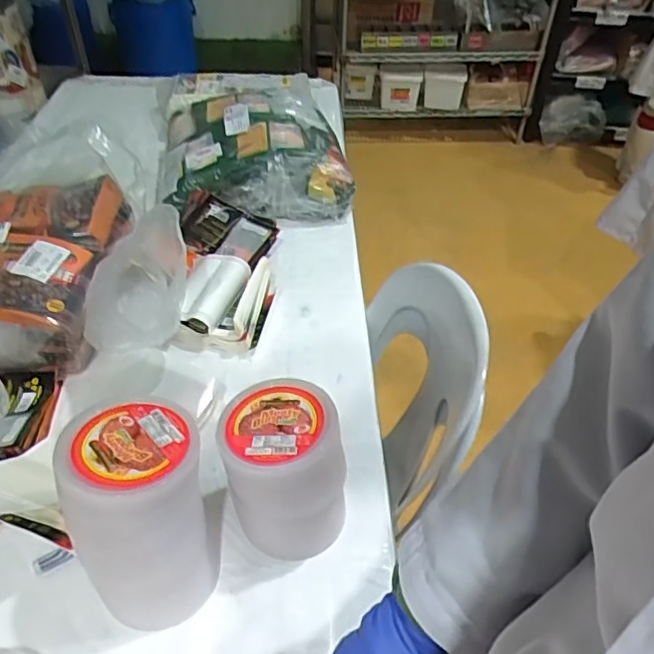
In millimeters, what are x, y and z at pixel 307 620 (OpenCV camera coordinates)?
(-19, 293, 577)

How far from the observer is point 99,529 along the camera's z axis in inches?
18.78

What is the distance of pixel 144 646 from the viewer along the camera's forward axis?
55.9 centimetres

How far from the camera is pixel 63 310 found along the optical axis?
76.3 cm

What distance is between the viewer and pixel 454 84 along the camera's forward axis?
2.690 metres

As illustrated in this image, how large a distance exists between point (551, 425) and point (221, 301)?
2.041 feet

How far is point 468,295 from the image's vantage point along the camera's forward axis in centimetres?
74.0

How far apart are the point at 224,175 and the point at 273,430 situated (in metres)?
0.641

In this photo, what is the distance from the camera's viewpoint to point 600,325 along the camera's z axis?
346 millimetres

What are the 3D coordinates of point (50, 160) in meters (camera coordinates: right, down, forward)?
(-0.505, -0.305, 1.056)

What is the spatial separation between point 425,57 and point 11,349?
243.2 centimetres

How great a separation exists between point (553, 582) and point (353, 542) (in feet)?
1.102

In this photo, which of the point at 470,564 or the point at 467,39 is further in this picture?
the point at 467,39

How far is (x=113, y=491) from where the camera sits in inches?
18.30

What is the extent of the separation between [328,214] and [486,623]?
0.862 meters

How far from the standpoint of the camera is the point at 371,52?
2.633 meters

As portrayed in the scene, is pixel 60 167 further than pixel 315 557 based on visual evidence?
Yes

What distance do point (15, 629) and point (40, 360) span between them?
345 mm

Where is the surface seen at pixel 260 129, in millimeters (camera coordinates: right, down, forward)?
(-128, -383, 1119)

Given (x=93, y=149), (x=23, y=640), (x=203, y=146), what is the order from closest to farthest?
(x=23, y=640) < (x=93, y=149) < (x=203, y=146)

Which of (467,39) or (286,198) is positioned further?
(467,39)

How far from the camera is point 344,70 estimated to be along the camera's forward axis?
2701mm

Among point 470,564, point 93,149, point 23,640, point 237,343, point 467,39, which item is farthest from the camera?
point 467,39
